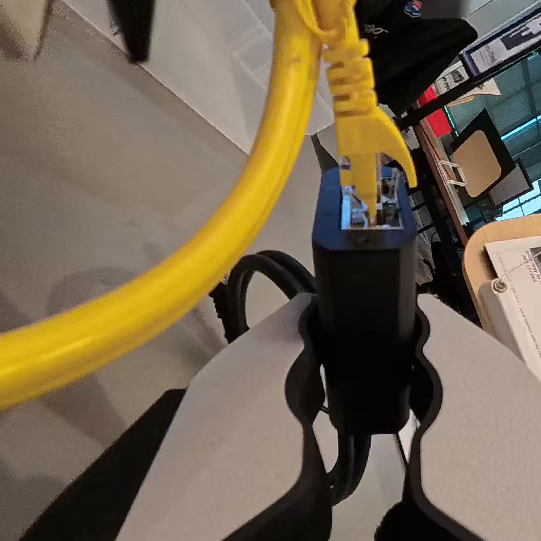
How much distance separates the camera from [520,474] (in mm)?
65

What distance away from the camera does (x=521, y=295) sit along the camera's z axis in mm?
372

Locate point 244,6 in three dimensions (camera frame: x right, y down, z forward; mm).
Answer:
(-8, -145, 303)

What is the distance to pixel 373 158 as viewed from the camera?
0.302 ft

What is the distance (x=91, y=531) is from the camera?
0.223 ft

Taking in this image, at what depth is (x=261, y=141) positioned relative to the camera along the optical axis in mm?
83

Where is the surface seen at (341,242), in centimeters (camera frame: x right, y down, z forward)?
(1.4, -0.5, 9.0)

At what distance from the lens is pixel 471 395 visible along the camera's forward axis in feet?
0.270

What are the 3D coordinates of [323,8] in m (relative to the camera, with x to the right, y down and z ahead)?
(0.010, -0.042, 0.085)

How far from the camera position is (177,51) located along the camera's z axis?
0.330 m

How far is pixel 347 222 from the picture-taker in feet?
0.309

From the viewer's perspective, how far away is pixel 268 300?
325 millimetres
